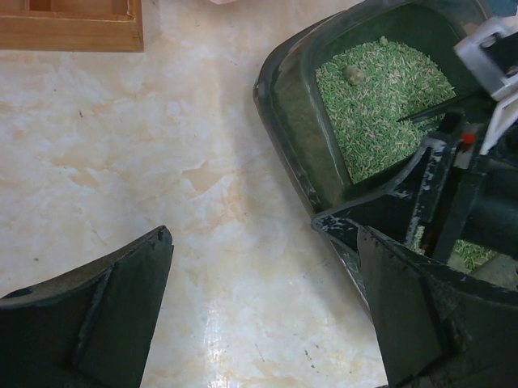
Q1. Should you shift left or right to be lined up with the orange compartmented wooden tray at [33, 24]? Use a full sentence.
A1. Measured against the claw, the orange compartmented wooden tray at [33, 24] lies left.

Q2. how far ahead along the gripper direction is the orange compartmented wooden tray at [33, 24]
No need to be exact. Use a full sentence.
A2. Moving straight along its axis, the tool tip reaches the level of the orange compartmented wooden tray at [33, 24] after 21 centimetres.

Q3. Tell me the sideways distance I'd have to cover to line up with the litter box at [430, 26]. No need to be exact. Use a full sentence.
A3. Compared with the fingertips, the litter box at [430, 26] sits off to the side by 18 centimetres to the right.

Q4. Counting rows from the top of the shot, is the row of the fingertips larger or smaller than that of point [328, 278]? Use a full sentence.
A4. The row number is smaller for the fingertips.

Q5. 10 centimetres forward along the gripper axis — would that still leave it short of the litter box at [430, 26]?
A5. yes

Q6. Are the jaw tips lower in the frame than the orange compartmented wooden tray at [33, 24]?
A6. Yes.

